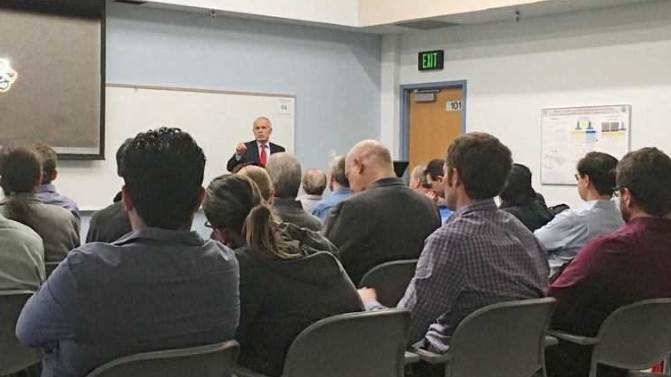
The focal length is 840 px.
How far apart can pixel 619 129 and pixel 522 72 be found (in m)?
1.22

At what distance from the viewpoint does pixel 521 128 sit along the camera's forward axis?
28.0 ft

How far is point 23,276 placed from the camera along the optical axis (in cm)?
301

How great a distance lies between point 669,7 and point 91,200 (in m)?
5.35

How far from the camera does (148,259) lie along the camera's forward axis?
1.96 m

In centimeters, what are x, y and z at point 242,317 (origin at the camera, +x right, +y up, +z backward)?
(-26, -36, -236)

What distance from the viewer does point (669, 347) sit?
3087 mm

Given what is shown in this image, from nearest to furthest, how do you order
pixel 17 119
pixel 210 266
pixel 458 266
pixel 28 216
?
pixel 210 266, pixel 458 266, pixel 28 216, pixel 17 119

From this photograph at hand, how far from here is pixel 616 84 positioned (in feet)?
25.6

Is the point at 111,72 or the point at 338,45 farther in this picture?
the point at 338,45

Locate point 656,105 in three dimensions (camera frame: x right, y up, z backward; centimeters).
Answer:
(285, 74, -751)

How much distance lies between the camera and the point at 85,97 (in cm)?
728

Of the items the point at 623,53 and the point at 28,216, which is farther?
the point at 623,53

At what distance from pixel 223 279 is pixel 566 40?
6.74m

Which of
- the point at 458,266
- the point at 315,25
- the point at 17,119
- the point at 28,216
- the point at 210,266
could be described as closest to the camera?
the point at 210,266

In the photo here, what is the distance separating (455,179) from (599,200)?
1.38 metres

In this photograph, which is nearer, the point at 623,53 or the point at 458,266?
the point at 458,266

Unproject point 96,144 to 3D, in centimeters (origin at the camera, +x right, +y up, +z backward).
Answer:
(-211, 39, -738)

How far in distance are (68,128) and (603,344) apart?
18.1 ft

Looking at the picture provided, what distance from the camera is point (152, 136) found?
2.06m

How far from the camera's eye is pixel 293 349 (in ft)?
7.32

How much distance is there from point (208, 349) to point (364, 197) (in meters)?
1.74

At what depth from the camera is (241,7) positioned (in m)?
8.01
